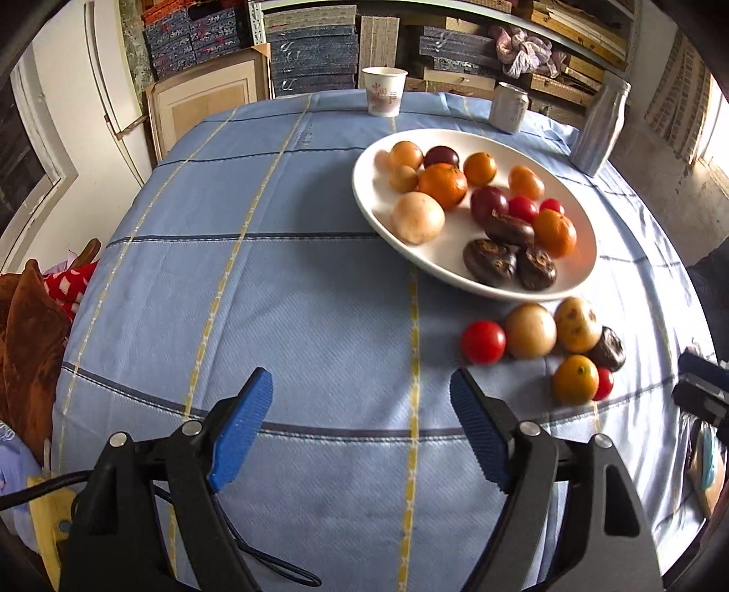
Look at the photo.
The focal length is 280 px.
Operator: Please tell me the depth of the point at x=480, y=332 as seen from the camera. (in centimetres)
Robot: That's 16.6 cm.
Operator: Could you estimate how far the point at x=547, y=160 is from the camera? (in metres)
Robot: Approximately 0.349 m.
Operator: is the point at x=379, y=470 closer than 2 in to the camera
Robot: no
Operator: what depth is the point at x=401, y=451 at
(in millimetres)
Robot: Somewhere near 152 mm.
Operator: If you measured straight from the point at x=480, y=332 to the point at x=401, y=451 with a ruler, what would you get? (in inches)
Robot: They're about 3.5 in apart.
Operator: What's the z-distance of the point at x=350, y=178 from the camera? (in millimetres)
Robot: I'd estimate 291 mm.
